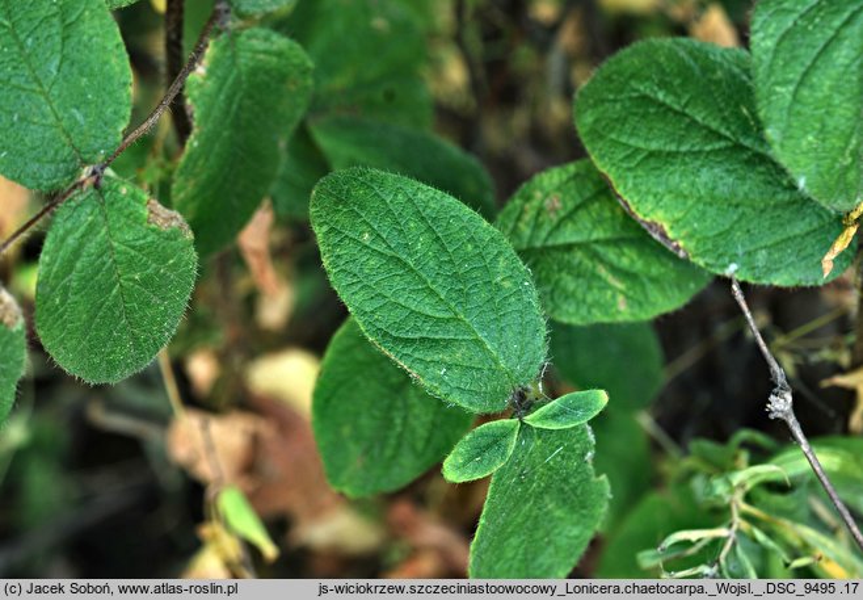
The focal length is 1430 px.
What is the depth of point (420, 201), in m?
0.28
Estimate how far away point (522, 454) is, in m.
0.28
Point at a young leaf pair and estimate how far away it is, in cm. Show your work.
Pixel: (505, 435)
Edges: (443, 470), (605, 393)
Apparent size = √((605 − 443)² + (470 − 393)²) = 179 px
Real size ≈ 3.5 cm
Distance = focal length × real size ÷ apparent size = 1430 × 3.5 ÷ 179 = 28.0 cm
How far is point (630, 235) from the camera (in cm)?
32.1
